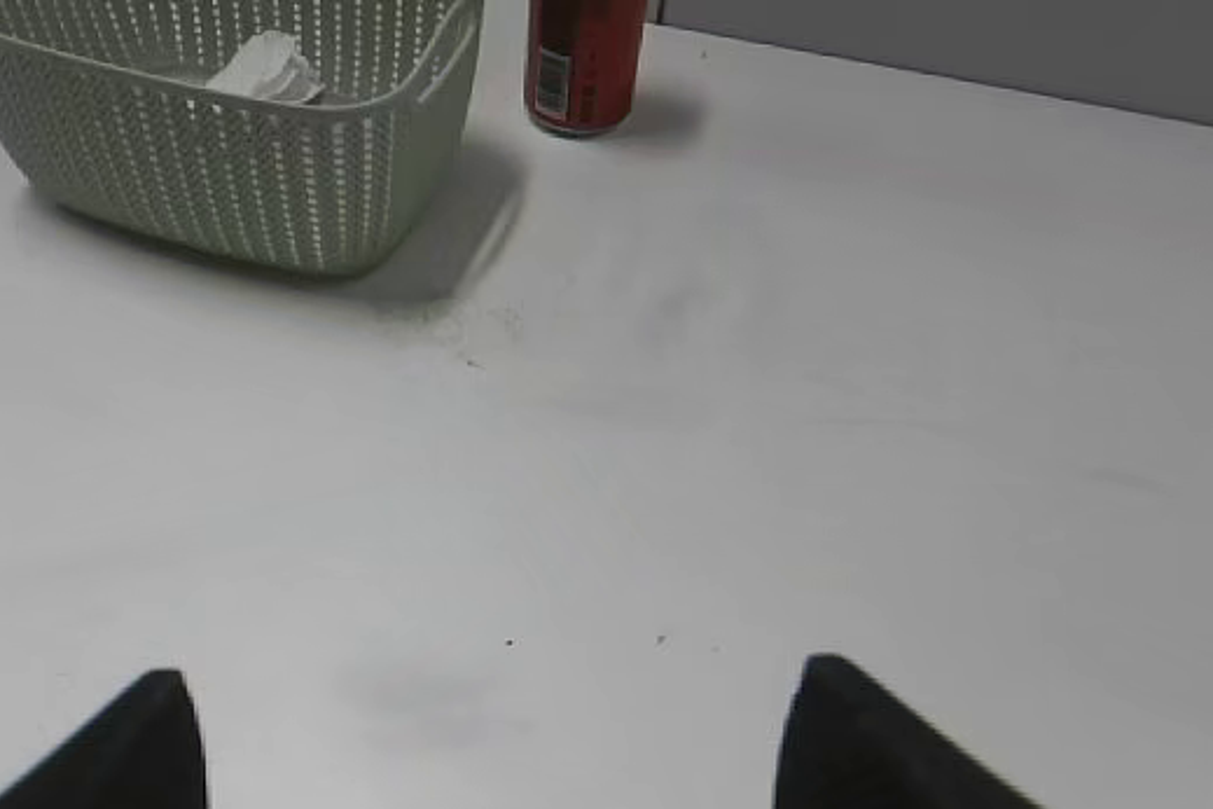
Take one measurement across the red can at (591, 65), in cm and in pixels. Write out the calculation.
Physical size ~ 5.2 cm
Endpoints: (529, 60), (636, 70)
Apparent size = sqrt((636 - 529)**2 + (70 - 60)**2) = 107 px
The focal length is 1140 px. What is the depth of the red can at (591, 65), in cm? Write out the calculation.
Depth = focal length * physical size / apparent size = 1140 * 5.2 / 107 = 55.4 cm
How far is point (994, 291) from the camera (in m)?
0.51
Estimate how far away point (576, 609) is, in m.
0.39
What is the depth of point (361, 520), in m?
0.41
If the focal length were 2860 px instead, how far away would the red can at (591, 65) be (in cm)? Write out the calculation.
Depth = focal length * physical size / apparent size = 2860 * 5.2 / 107 = 139.0 cm
